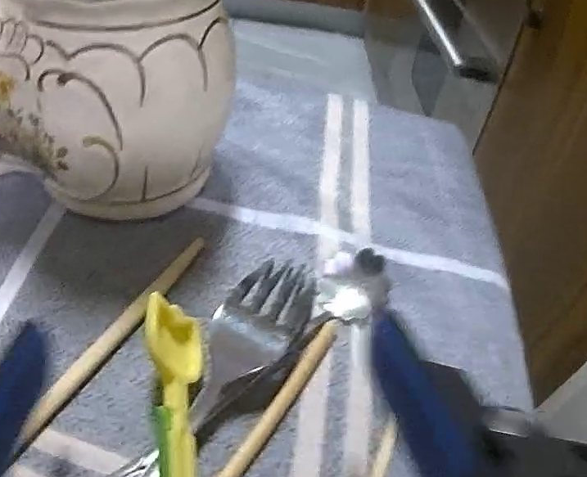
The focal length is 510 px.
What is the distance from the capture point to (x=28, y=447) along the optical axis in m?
0.125

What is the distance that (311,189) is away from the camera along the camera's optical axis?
0.740 ft

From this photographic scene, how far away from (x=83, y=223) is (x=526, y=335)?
0.429 metres

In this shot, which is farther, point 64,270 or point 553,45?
point 553,45

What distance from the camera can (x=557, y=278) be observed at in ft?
1.382

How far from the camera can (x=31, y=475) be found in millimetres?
119

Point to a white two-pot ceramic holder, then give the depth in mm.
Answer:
(46, 78), 140 mm

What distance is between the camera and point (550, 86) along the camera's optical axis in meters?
0.454

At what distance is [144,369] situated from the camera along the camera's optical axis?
153 millimetres

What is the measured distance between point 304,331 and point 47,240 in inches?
4.09

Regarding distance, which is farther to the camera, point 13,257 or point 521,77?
point 521,77

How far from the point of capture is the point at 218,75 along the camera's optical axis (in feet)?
0.553

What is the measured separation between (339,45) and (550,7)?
1.161 metres

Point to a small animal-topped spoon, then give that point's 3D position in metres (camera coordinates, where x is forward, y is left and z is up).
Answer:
(353, 284), at (0.188, -0.022, -0.017)

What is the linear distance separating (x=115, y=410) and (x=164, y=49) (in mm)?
113

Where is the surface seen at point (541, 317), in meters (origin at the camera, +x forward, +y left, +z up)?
(0.438, -0.239, -0.078)

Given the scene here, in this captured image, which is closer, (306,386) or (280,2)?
(306,386)

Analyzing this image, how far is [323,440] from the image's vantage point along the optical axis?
0.146m

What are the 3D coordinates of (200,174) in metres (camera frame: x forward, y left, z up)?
(0.203, 0.038, 0.026)
